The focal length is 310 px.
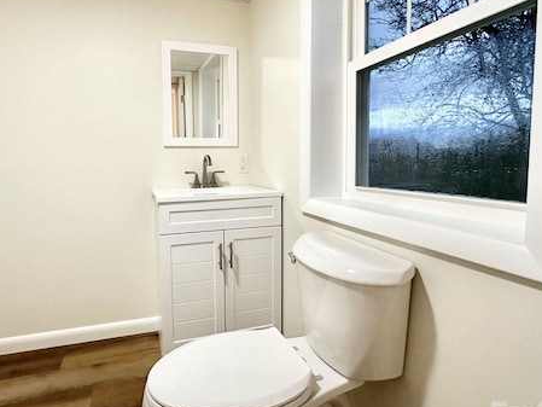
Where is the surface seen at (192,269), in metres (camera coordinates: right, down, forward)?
(-0.43, 0.35, 1.64)

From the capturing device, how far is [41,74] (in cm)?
155

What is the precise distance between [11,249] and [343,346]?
1.81 m

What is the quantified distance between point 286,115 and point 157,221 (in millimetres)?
884

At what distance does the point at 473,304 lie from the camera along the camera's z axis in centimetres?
85

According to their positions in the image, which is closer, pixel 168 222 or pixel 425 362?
pixel 425 362

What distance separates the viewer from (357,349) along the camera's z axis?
100 cm

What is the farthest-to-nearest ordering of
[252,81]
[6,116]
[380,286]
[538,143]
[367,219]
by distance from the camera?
[252,81] → [6,116] → [367,219] → [380,286] → [538,143]

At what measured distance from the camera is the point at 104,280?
183cm

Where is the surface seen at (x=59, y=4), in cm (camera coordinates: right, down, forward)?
(-122, -115, 155)

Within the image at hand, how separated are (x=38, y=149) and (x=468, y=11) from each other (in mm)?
2024

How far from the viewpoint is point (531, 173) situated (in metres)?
0.69

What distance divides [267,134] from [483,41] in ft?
3.73

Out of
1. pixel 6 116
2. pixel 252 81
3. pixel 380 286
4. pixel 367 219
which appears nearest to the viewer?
pixel 380 286

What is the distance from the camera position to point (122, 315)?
1.90 metres

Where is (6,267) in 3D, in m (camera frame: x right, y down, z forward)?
(-1.52, 0.37, 1.60)

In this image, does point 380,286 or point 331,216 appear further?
point 331,216

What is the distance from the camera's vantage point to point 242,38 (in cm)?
201

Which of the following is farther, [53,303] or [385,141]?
[53,303]

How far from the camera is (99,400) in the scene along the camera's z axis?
1.38 metres

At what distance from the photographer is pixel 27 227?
163cm

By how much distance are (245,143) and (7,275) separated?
1.65 meters

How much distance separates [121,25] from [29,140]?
0.87 metres
